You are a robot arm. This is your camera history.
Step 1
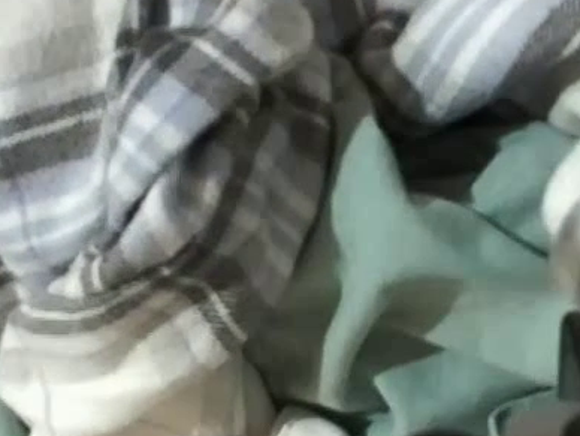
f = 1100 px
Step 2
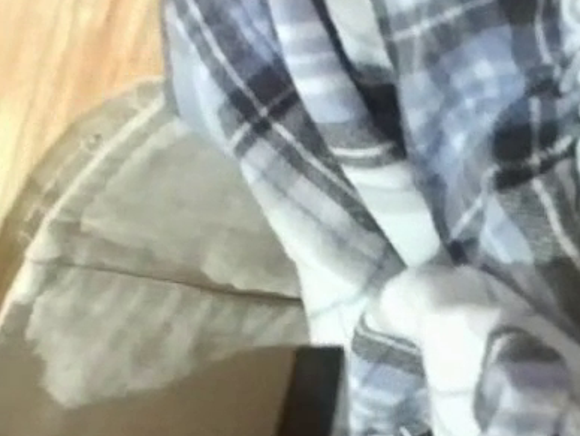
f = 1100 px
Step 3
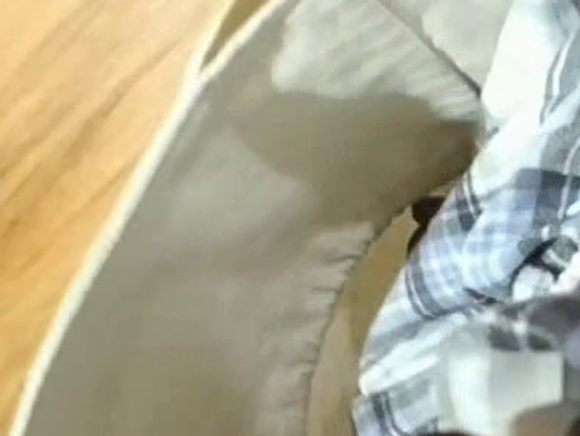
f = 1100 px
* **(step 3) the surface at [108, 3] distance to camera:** 1.544 m
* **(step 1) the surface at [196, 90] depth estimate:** 0.222 m
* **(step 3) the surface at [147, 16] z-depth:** 1.514 m
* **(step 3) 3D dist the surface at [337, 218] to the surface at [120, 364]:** 0.151 m
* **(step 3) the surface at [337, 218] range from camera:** 0.557 m
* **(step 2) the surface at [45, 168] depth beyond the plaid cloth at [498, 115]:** 0.158 m
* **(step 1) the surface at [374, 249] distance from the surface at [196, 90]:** 0.049 m
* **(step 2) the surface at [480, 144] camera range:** 0.205 m
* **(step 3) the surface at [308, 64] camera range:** 0.411 m
